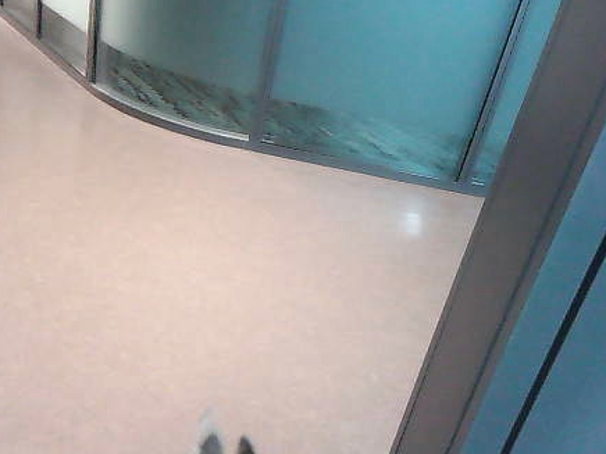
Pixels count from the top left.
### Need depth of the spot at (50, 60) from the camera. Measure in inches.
126.6 in

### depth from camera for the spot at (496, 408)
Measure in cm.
35.1 cm

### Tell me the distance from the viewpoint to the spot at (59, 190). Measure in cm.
206.8 cm

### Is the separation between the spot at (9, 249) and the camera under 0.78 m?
No

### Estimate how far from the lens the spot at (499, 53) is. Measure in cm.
267.1 cm

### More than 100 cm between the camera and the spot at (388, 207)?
Yes

